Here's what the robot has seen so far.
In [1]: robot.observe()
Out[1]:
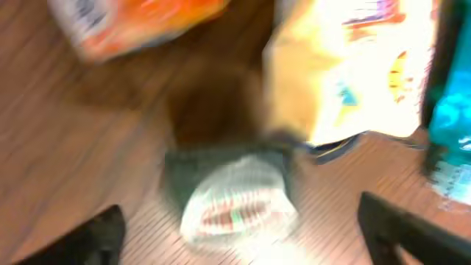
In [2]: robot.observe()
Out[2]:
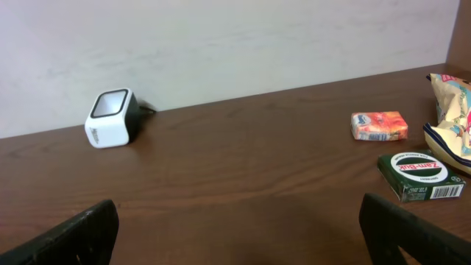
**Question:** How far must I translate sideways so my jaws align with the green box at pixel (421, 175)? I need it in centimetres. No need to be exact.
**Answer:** right by 23 cm

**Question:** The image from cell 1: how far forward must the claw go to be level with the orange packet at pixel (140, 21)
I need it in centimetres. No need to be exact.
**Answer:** 5 cm

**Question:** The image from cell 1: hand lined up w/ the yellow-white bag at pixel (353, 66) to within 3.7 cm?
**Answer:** no

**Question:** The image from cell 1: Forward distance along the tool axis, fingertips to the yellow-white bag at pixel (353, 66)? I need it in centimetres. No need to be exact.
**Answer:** 5 cm

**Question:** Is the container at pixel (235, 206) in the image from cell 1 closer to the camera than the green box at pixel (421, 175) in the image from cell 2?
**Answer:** yes

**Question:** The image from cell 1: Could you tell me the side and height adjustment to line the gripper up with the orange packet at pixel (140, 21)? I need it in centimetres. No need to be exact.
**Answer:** left by 4 cm; up by 7 cm

